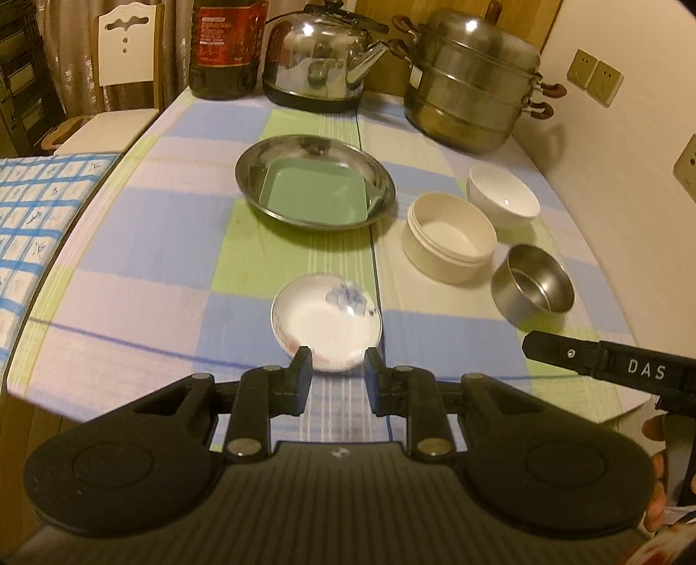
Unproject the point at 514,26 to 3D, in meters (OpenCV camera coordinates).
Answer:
(0.455, -0.648, 0.555)

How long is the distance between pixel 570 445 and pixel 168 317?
32.0 centimetres

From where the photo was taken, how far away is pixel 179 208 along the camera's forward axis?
375mm

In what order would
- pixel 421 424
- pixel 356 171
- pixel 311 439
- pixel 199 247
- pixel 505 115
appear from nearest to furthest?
pixel 421 424 < pixel 311 439 < pixel 199 247 < pixel 356 171 < pixel 505 115

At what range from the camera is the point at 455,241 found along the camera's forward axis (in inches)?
16.98

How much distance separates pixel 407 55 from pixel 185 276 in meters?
0.62

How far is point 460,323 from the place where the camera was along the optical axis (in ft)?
1.13

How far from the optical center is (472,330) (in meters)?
0.34

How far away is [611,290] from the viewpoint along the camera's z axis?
44.5cm

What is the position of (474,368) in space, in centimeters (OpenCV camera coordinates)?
(14.4, 9.8, 31.3)

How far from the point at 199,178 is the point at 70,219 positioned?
0.58 meters

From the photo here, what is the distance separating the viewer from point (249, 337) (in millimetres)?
293

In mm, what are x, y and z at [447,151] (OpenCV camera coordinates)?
(224, -256, 604)

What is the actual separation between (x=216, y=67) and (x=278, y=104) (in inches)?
6.16

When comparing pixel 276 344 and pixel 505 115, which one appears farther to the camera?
pixel 505 115

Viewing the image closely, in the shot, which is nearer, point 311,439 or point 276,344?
point 311,439

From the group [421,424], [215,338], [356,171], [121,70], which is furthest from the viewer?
[121,70]

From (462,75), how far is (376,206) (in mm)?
347

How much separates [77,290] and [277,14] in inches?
26.27

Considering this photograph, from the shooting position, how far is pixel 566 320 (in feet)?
1.24

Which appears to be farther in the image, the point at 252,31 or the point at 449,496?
the point at 252,31

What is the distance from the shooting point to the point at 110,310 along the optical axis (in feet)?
0.89

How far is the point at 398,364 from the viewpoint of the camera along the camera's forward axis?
305 millimetres
